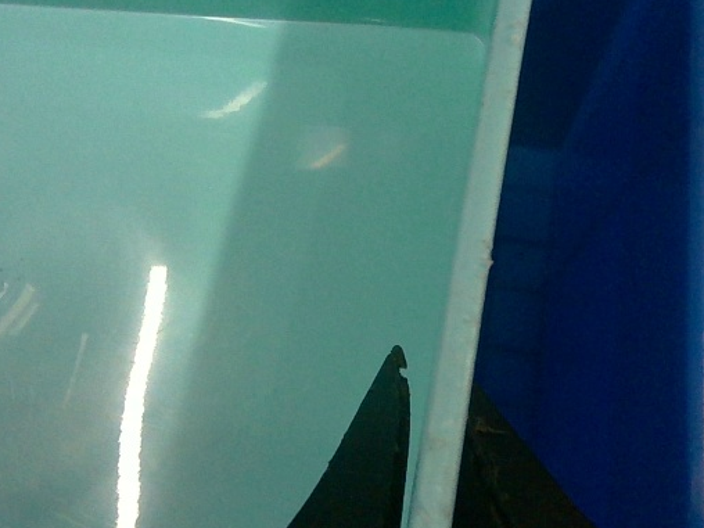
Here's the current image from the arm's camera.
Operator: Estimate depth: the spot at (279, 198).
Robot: The spot at (279, 198) sits about 6.7 inches away.
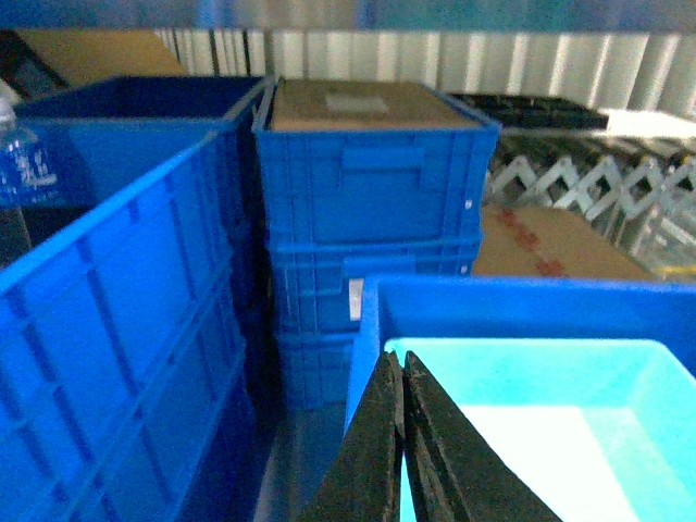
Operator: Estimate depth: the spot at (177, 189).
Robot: The spot at (177, 189) sits about 16.5 inches away.
